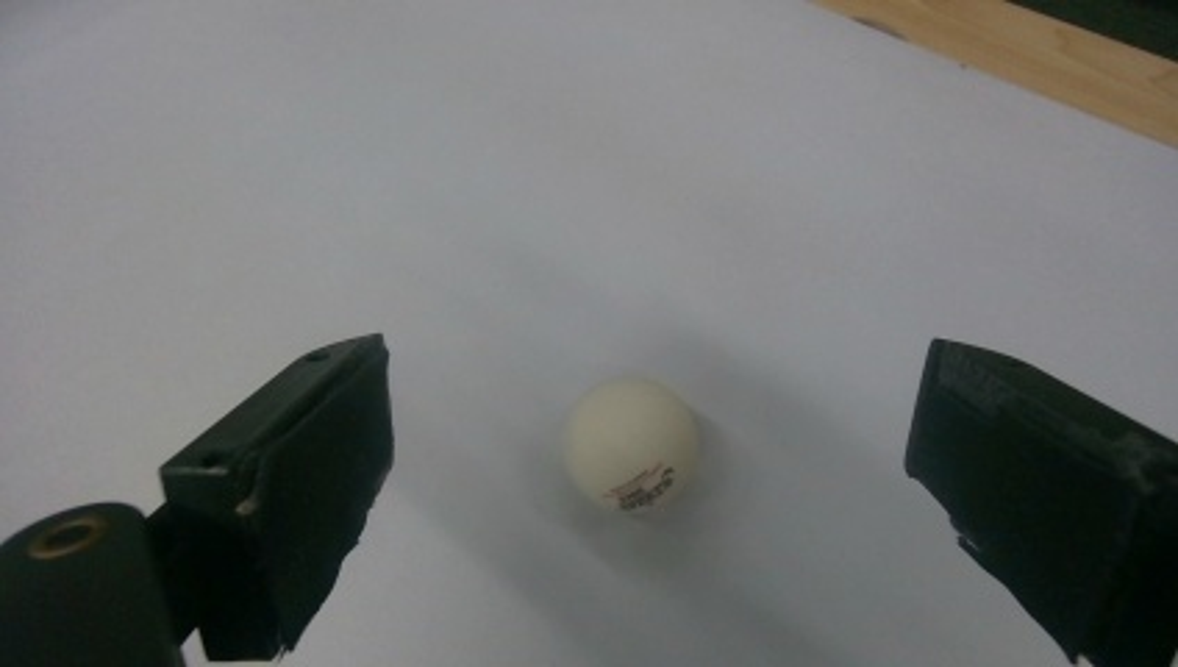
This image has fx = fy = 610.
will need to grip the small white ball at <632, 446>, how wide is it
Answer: around 3.8 cm
